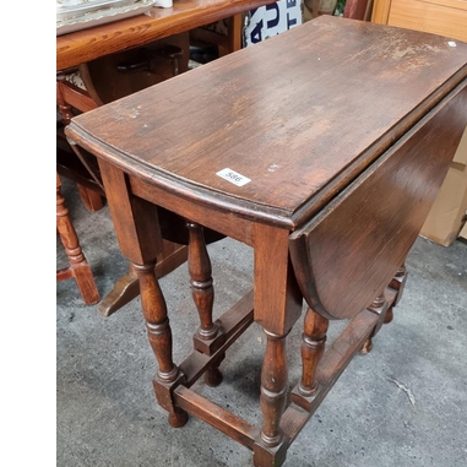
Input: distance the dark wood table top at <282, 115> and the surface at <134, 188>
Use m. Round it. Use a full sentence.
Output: Between the dark wood table top at <282, 115> and the surface at <134, 188>, the distance is 0.3 m.
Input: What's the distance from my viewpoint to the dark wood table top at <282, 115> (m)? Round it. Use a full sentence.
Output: In camera coordinates, the dark wood table top at <282, 115> has a depth of 1.3 m.
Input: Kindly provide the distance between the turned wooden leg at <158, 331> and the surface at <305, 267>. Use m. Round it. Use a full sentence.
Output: The estimated distance from the surface at <305, 267> to the turned wooden leg at <158, 331> is 0.5 m.
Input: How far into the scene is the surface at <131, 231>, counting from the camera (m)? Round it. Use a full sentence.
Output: From the look of it, the surface at <131, 231> is 1.3 m from the camera.
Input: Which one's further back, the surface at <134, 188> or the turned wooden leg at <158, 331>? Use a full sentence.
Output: Of the surface at <134, 188> and the turned wooden leg at <158, 331>, the more remote from the camera is the turned wooden leg at <158, 331>.
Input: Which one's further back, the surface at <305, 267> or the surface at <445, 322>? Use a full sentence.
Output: Looking at the surface at <305, 267> and the surface at <445, 322>, the one further back is the surface at <445, 322>.
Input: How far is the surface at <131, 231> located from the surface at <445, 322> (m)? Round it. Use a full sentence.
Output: The estimated distance from the surface at <445, 322> to the surface at <131, 231> is 1.2 m.
